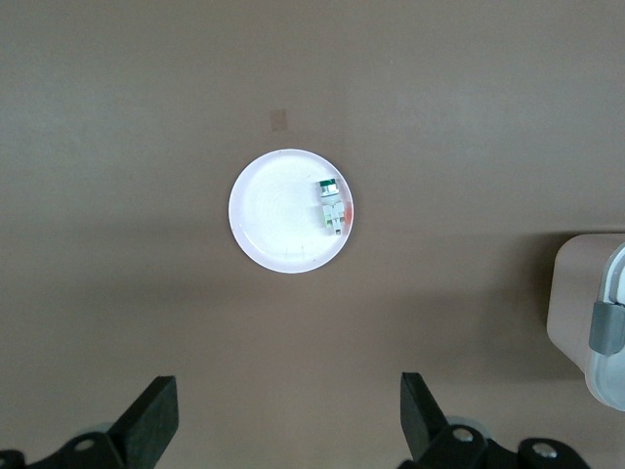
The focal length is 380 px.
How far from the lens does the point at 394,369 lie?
63.3 cm

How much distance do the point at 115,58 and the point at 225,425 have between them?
60.1cm

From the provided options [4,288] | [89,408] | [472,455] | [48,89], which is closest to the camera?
[472,455]

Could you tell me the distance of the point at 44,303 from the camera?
1.956 ft

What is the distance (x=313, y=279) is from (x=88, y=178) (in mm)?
373

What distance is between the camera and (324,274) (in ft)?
1.96

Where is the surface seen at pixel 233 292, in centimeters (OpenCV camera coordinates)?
(-13.0, 8.5, 60.0)

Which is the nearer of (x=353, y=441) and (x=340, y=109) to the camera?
(x=340, y=109)

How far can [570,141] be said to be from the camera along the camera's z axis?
569 mm

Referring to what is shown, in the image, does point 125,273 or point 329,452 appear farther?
point 329,452

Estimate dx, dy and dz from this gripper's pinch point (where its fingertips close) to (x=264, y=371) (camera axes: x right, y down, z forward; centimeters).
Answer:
(-7.5, 15.9, 46.3)

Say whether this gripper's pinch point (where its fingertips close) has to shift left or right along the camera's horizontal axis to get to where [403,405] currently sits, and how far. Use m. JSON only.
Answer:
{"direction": "right", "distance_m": 0.044}

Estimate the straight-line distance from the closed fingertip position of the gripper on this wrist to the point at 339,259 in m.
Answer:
0.43

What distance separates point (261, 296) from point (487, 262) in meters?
0.36

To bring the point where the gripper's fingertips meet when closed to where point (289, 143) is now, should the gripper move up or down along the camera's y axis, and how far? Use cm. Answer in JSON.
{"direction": "up", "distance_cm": 20.3}

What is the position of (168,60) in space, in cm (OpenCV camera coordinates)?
(-20.9, -25.4, 53.4)

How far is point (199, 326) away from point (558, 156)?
0.62 m

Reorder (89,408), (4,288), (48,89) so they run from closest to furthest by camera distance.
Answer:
(48,89), (4,288), (89,408)

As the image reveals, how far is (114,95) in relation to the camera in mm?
541

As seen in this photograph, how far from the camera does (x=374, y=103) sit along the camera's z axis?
1.809 feet

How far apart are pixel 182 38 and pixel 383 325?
0.53m

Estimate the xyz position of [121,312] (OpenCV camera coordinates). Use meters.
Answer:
(-0.311, 0.118, 0.602)

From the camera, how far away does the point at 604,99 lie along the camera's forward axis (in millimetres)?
559

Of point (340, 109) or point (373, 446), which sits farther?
point (373, 446)

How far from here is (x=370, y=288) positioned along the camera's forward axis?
0.60m

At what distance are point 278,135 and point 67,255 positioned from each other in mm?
376

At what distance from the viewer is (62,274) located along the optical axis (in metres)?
0.59
